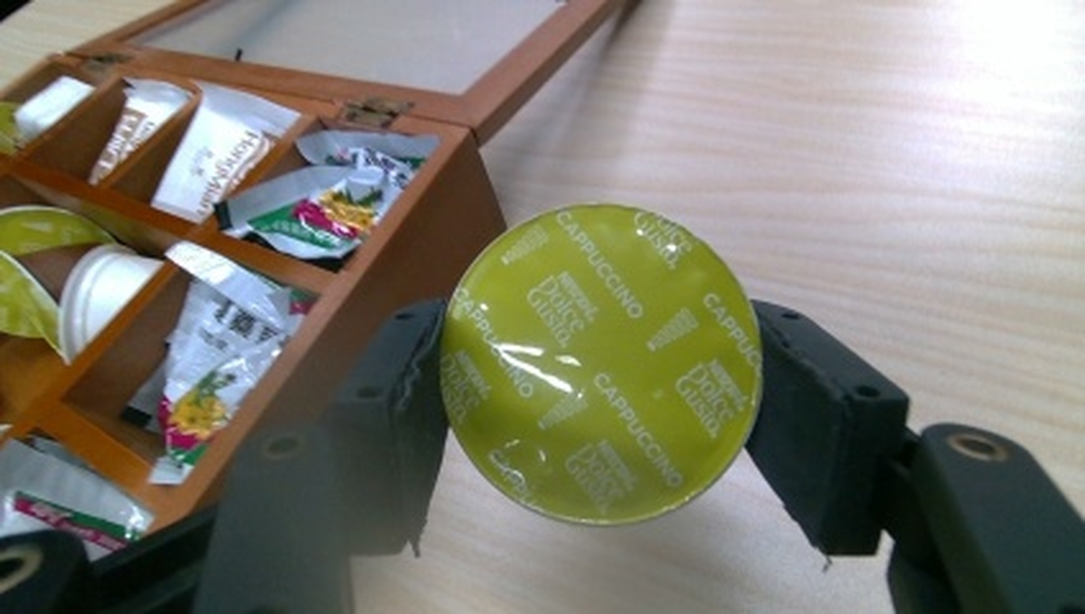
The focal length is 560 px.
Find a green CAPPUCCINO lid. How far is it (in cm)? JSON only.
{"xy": [600, 341], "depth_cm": 8.3}
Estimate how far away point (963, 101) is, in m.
0.209
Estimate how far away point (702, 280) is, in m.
0.085
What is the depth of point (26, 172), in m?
0.225
